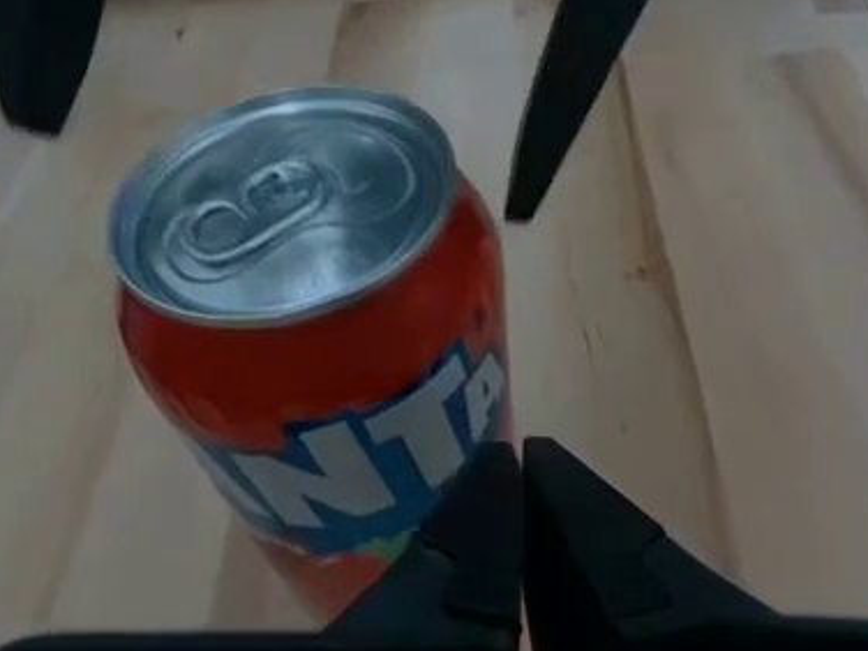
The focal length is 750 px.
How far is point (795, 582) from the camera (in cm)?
18.6
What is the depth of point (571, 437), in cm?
22.1
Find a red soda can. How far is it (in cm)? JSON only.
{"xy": [310, 255], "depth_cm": 10.5}
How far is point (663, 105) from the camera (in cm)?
31.4
